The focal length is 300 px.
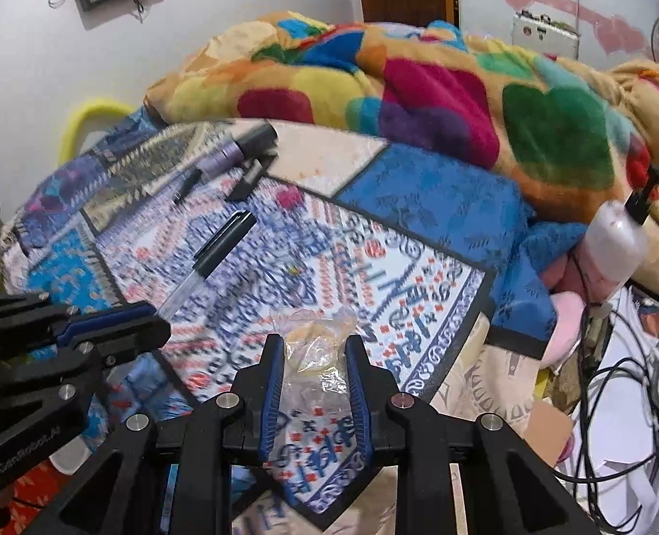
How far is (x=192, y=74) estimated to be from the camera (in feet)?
1.611

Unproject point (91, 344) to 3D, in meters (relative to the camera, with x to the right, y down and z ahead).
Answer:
(-0.102, 0.033, 0.093)

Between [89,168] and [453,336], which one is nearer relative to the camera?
[453,336]

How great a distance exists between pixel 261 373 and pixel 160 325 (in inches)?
3.13

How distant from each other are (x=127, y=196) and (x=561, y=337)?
48.6 cm

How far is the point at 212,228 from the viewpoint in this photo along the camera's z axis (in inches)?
9.00

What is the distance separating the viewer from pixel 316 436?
0.419ft

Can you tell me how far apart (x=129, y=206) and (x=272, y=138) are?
0.182 metres

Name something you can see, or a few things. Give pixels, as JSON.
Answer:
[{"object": "crinkly clear plastic wrapper", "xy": [314, 339]}]

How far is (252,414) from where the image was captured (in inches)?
2.75

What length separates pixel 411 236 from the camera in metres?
0.198

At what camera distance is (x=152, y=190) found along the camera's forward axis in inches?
11.38

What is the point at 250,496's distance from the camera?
10.9 cm

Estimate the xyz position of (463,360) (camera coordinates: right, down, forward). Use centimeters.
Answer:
(7.2, 4.9, 14.2)

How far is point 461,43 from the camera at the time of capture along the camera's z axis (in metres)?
0.335

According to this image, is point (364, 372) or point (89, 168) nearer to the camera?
point (364, 372)

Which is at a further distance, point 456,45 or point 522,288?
point 456,45

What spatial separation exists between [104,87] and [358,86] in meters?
1.188
